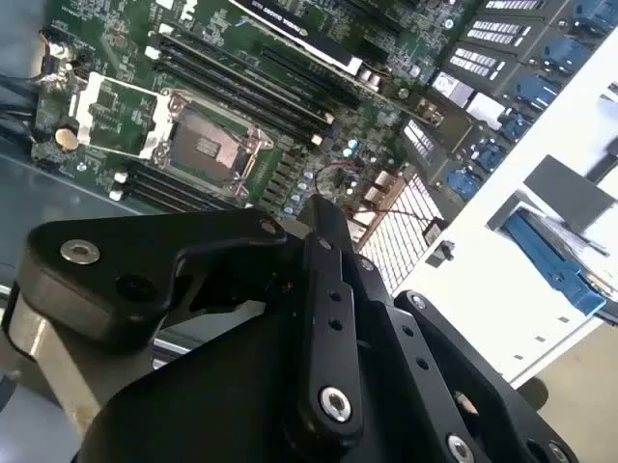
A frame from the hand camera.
What is the distance between pixel 104,84 and pixel 507,170, measured point to point (m)? Number only.
0.311
I'm trying to figure out if pixel 603,371 or pixel 104,84 is closer to the camera. Which?
pixel 104,84
Tell me the distance from the viewpoint to pixel 487,69. I need it in m. Number only.
0.233
Check which of pixel 507,170 and pixel 545,195 is farther from the camera.
pixel 545,195
If I drew a straight line from pixel 603,371 to pixel 129,144, how long would it be (m)? Number only.
2.218
